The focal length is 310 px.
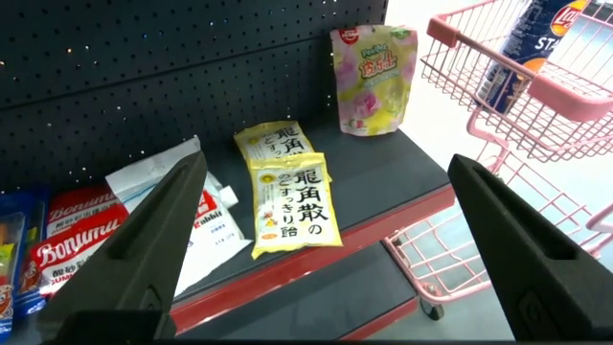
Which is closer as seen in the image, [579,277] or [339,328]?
[579,277]

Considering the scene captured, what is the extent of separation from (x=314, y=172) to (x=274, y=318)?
432 mm

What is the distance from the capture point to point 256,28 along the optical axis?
51.9 centimetres

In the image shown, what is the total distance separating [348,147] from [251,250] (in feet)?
0.931

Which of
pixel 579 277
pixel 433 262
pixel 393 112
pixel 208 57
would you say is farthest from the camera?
pixel 433 262

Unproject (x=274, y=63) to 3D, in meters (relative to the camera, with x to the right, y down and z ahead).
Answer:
(-0.056, -0.210, 0.573)

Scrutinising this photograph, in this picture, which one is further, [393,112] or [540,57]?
[393,112]

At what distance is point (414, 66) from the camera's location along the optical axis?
60.1cm

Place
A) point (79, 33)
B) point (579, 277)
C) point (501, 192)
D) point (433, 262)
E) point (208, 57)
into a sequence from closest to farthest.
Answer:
point (579, 277), point (501, 192), point (79, 33), point (208, 57), point (433, 262)

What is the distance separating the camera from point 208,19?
48.0 centimetres

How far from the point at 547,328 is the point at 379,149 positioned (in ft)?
1.825

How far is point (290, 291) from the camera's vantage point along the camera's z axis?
2.676ft

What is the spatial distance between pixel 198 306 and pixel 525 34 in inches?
23.90

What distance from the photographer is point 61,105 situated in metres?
0.463

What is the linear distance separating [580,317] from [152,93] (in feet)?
1.854

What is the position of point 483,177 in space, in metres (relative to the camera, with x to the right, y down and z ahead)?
(0.064, 0.000, 0.111)

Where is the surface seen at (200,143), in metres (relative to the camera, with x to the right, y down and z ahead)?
(-0.202, -0.069, 0.609)

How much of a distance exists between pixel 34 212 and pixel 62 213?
0.039m

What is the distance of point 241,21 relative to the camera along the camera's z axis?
1.651 ft

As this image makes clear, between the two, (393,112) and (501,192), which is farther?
(393,112)

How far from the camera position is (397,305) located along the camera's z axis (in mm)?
799

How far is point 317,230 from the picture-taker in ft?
1.515

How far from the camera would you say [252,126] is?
63.7 cm
